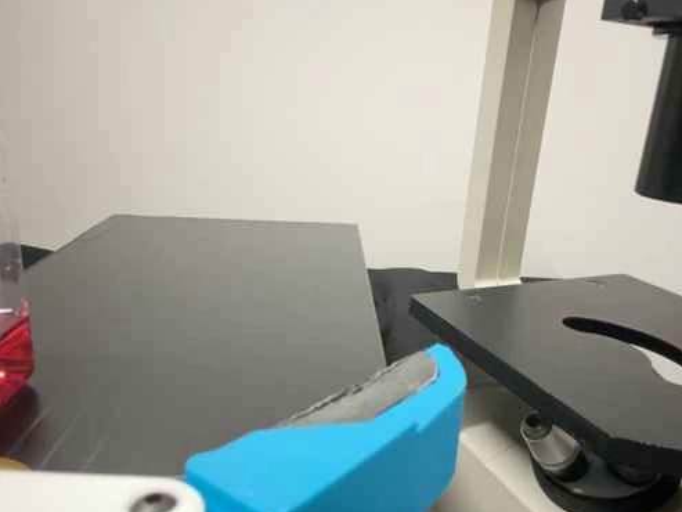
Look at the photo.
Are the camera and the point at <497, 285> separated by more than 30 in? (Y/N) N
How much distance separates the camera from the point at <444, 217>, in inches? 44.4 in
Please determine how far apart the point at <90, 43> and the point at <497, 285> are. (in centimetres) 91.0 cm
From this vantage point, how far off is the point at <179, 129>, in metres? 1.083 m
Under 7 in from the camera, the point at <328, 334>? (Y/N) N
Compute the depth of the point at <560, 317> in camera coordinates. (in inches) 13.5 in
